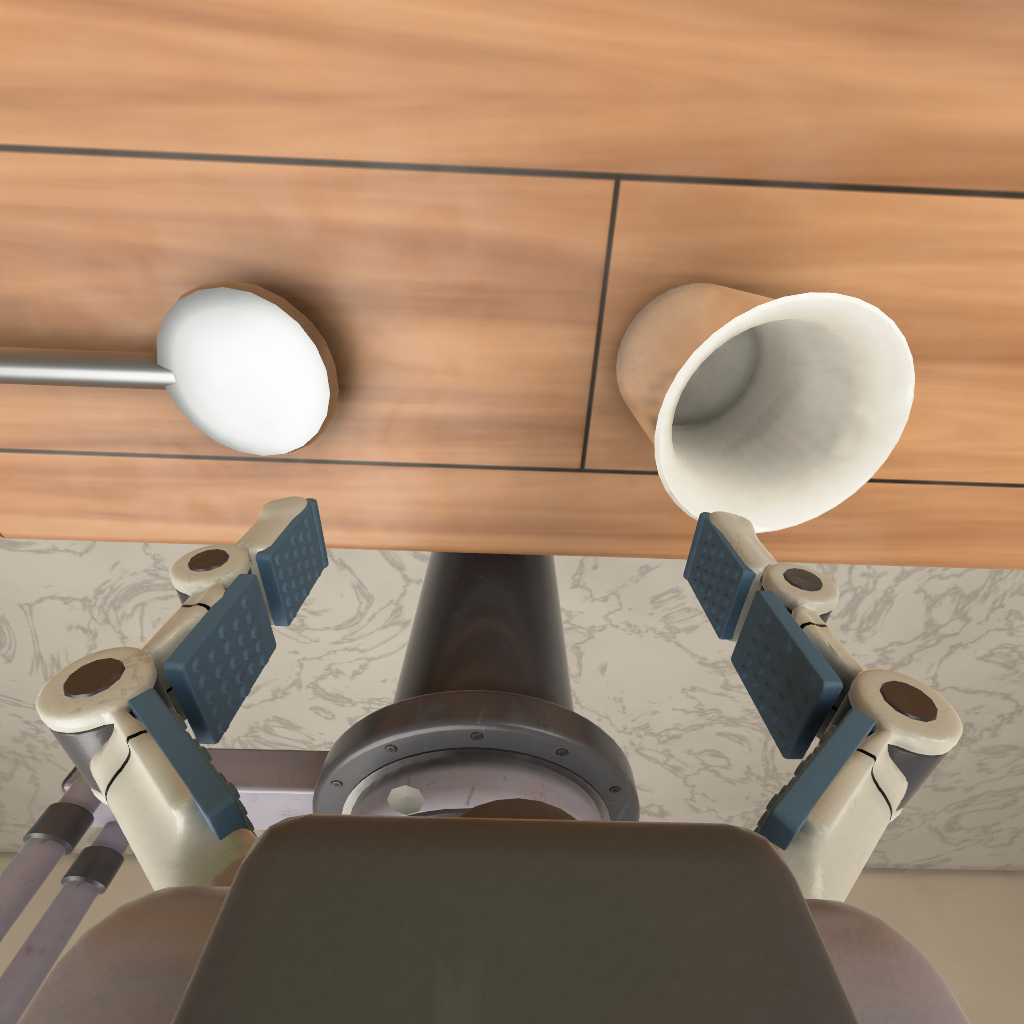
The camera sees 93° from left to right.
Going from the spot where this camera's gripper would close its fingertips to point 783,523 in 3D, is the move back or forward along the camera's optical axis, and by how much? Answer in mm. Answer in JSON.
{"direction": "forward", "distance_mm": 28}

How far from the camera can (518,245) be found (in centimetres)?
20.5

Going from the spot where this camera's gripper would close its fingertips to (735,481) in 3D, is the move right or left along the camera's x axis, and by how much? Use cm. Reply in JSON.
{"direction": "right", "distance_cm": 8.8}

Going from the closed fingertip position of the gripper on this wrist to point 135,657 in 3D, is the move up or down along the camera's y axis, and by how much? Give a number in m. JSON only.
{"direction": "down", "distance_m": 0.017}

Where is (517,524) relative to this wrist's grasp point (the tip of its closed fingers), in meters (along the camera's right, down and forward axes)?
(0.004, 0.000, 0.135)

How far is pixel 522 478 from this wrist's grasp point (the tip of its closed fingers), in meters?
0.123

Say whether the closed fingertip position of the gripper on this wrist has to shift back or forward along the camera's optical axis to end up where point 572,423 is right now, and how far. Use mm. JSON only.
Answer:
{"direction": "forward", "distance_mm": 105}

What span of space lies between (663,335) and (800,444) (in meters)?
0.067

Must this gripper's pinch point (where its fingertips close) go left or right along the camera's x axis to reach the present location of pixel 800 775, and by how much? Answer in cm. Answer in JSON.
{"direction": "right", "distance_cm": 4.2}

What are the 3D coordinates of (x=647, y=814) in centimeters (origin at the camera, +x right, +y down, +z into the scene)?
(53.2, 118.8, 188.5)

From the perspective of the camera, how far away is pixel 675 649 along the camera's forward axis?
143.4cm

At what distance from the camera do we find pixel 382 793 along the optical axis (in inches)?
8.45

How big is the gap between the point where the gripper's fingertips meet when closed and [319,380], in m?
0.123

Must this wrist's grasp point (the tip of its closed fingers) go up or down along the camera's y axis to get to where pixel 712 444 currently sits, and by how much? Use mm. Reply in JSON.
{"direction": "up", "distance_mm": 38}

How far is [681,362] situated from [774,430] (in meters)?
0.072

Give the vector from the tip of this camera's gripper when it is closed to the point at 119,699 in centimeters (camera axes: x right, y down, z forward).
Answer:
(-6.0, 2.2, -6.5)

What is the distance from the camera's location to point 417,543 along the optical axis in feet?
0.923

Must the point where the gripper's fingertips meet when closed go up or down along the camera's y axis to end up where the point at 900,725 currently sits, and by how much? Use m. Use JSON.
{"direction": "down", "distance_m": 0.026}

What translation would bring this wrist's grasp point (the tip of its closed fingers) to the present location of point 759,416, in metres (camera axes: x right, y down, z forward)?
(0.111, -0.049, 0.073)

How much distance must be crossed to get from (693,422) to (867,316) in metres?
0.108
